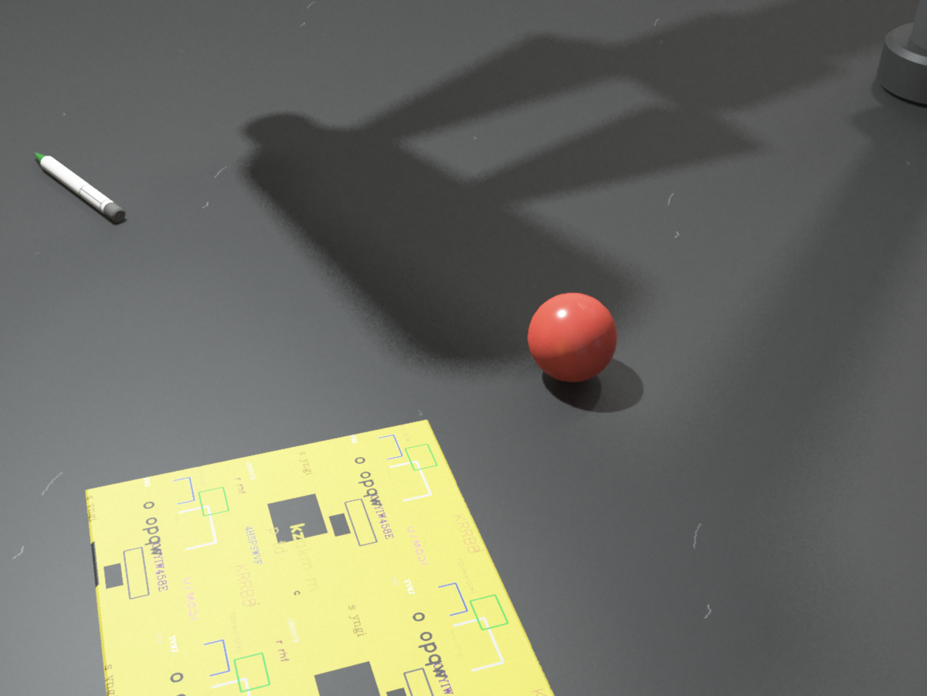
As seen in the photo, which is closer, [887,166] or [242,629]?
[242,629]

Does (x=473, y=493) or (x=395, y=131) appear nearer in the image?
(x=473, y=493)

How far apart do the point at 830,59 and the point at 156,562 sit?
70.4 cm

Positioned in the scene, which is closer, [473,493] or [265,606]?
[265,606]

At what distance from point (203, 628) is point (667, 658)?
0.193 metres

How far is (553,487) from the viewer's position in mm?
513

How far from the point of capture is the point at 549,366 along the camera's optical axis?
0.553 meters

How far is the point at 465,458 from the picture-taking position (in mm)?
528

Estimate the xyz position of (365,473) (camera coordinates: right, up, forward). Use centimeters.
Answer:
(-3.1, -4.0, 37.6)

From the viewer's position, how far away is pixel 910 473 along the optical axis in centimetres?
52.3

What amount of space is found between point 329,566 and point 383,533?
2.0cm

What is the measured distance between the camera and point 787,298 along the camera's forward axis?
63.0cm

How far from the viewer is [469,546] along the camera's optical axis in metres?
0.352

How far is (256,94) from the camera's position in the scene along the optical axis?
820 mm

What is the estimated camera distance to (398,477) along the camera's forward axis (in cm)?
37.5

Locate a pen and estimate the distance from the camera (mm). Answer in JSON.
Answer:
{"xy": [81, 188], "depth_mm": 699}

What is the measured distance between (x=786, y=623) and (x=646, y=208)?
1.028ft

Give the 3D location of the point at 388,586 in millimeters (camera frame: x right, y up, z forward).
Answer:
(-22, -69, 339)
